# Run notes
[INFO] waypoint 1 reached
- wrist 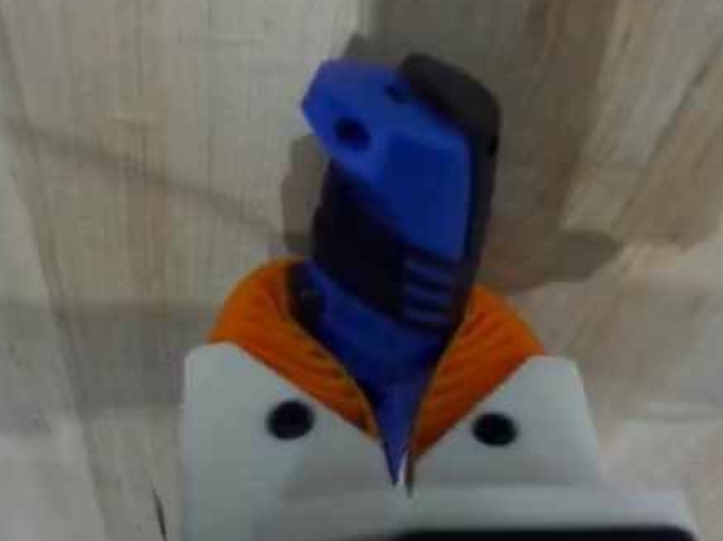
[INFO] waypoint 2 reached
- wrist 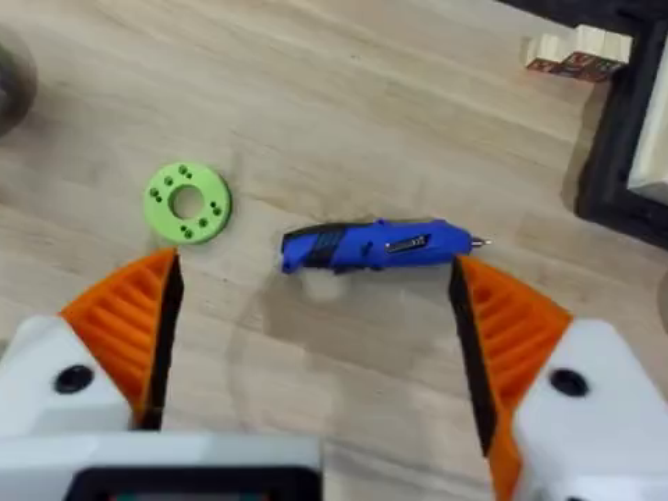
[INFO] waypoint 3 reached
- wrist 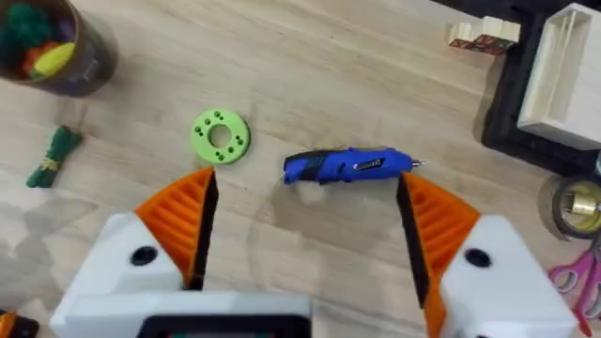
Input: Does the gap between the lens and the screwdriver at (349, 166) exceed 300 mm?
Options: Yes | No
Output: Yes
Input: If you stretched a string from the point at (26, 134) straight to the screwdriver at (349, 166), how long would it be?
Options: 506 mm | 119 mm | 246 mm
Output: 506 mm
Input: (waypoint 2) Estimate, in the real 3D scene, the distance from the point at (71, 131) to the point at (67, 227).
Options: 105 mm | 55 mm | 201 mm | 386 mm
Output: 105 mm
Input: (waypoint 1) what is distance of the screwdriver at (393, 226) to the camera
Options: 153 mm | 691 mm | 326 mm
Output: 153 mm
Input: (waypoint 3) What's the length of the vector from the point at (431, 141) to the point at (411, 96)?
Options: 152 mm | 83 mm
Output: 83 mm
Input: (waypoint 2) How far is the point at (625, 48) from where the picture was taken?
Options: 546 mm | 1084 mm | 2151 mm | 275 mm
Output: 546 mm
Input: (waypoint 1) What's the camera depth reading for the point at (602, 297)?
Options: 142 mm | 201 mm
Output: 201 mm
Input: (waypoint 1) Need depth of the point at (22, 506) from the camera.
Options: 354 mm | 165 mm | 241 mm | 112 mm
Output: 354 mm
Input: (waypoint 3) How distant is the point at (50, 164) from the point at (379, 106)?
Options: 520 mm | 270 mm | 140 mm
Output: 520 mm
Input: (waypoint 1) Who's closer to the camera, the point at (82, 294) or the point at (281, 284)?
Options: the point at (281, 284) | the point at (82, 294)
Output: the point at (281, 284)
